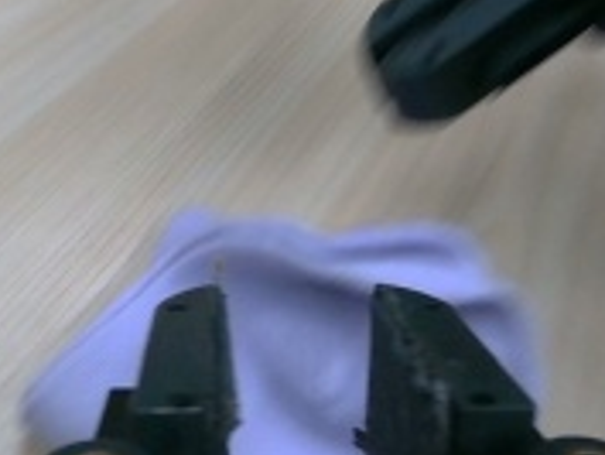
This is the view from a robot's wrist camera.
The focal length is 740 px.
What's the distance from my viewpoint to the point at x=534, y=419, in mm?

73 mm.

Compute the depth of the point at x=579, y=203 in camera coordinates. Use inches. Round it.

10 in.

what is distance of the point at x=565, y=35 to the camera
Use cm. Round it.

16 cm.

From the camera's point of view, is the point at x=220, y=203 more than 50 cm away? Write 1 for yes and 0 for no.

0

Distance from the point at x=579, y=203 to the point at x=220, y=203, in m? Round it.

0.13 m.

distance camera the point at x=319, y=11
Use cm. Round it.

28 cm.

